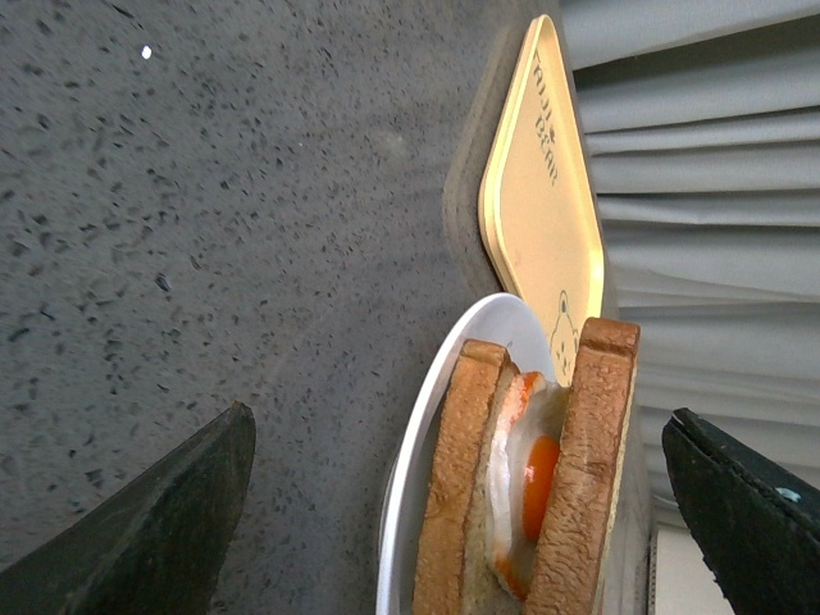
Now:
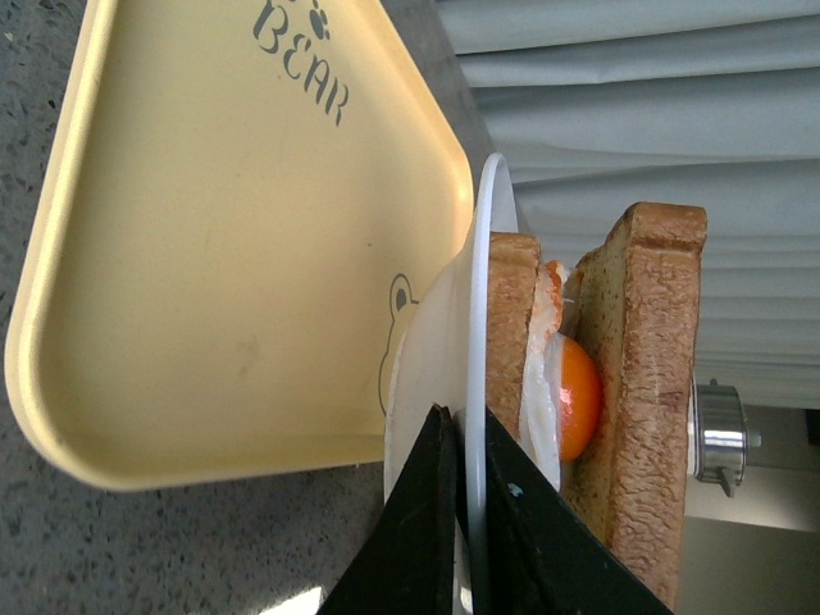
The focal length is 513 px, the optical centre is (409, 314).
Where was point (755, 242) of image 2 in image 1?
out of view
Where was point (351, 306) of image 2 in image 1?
[545, 280]
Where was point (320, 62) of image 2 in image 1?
[547, 149]
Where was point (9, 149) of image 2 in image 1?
[481, 115]
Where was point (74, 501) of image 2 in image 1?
[469, 251]
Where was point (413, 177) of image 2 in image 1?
[571, 243]
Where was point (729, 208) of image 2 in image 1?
[811, 350]
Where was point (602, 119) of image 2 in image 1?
[699, 255]
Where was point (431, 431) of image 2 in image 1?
on the gripper
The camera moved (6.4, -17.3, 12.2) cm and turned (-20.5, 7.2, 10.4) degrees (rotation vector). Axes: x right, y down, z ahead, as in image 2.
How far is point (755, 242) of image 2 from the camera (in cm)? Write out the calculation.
Same point in image 1: out of view, so can't triangulate
Depth by eye ≈ 65.5 cm
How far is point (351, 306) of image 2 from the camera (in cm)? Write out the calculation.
Same point in image 1: (545, 280)
Lens distortion: small
With the camera's turn undone = (545, 280) rotated by (20.5, -7.2, -10.4) degrees = (461, 66)
Parallax in y = 66 - 306 = -240 px
Pixels from centre = 66 - 314 = -248 px
Depth = (focal length × move down - pixels from centre × move ahead) / parallax = (513 × (-17.3) - (-248) × 12.2) / (-240) = (-8874.9 - (-3025.6)) / (-240) = -5849.3 / (-240) = 24.4 cm
